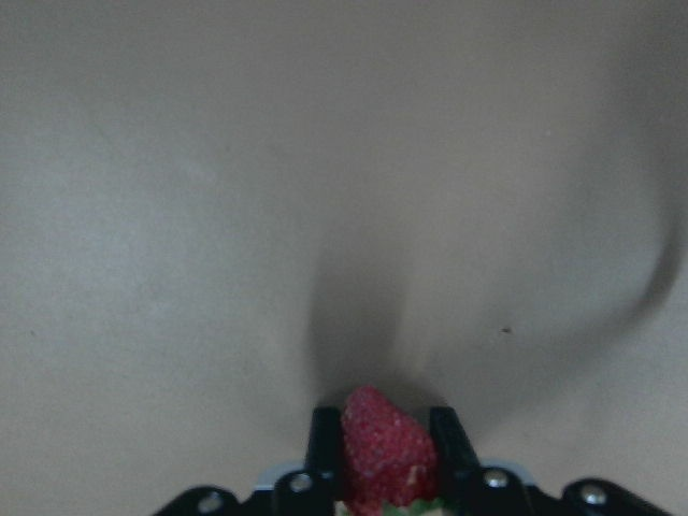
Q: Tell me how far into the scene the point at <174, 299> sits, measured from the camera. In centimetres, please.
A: About 13.8 centimetres
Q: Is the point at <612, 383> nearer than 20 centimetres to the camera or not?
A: Yes
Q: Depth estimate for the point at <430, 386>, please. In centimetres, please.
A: About 14.9 centimetres
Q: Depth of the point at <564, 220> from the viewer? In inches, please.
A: About 5.3 inches
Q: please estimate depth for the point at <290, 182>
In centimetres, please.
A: About 12.9 centimetres
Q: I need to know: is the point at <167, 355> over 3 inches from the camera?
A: Yes
